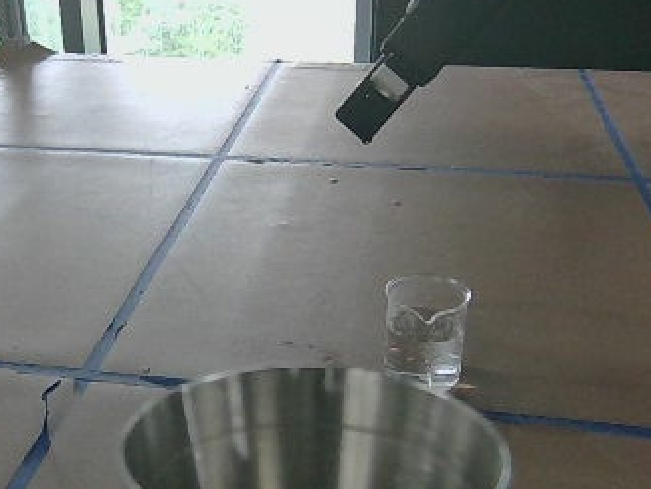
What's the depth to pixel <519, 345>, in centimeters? It's about 61.7 centimeters away.
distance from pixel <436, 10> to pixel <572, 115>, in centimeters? They're about 69.9 centimeters apart.
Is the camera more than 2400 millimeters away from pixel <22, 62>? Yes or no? no
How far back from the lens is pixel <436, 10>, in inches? Somewhere near 16.2 inches.
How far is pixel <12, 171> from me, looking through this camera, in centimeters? Maybe 88.3 centimeters.
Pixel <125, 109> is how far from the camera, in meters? 1.072 meters, roughly.
